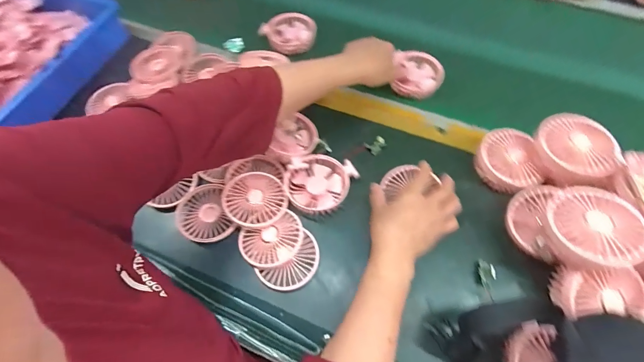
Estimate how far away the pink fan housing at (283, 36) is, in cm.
60.5
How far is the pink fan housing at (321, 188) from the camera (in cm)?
44.6
